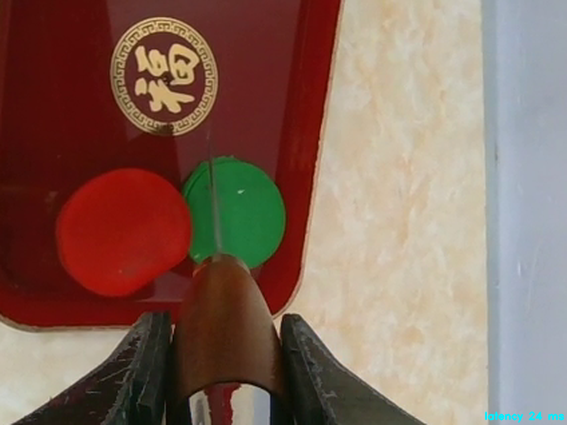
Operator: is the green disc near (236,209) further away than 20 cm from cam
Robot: yes
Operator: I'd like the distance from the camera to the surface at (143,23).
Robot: 27.3 cm
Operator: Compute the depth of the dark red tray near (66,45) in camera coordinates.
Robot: 25.5 cm
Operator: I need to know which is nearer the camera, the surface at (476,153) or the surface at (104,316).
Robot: the surface at (104,316)
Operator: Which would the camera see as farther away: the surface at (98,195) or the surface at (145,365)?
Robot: the surface at (98,195)
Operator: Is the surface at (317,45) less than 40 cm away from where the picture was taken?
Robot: yes
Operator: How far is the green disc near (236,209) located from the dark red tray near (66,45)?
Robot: 11.3 cm
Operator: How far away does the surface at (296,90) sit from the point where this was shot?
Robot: 32.5 cm
